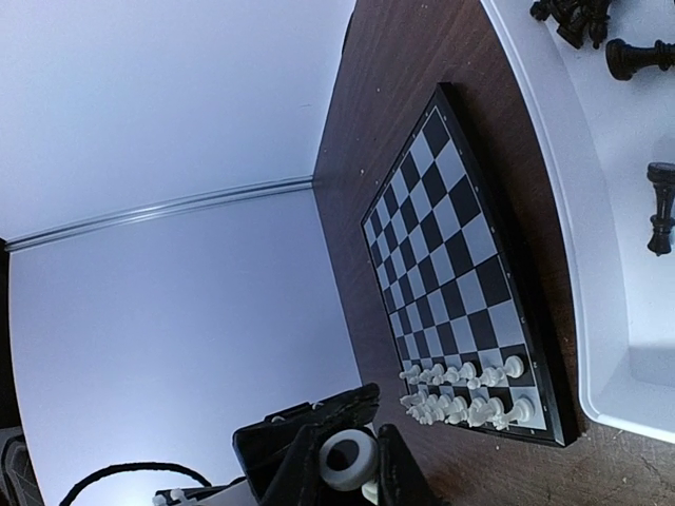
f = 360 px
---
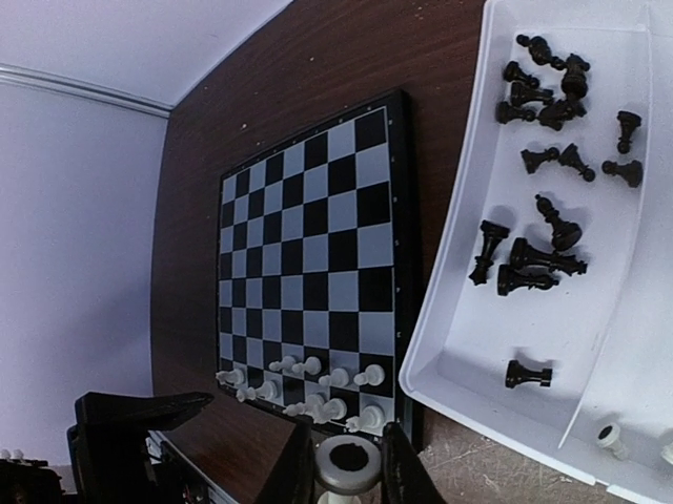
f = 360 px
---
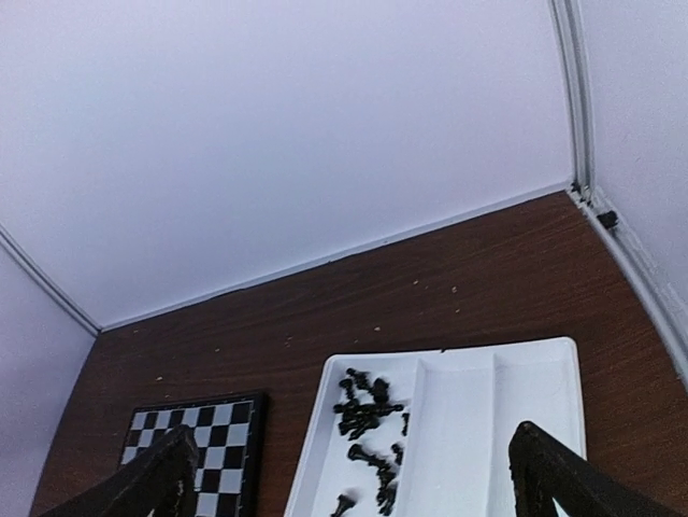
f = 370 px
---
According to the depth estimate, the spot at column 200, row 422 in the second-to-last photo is 47.9cm from the camera.
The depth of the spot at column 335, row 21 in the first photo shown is 45.5cm.
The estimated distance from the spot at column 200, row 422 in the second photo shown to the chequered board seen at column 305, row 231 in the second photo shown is 37.7cm.
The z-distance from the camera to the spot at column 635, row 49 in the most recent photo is 25.9cm.
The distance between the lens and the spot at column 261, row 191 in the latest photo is 56.3cm.
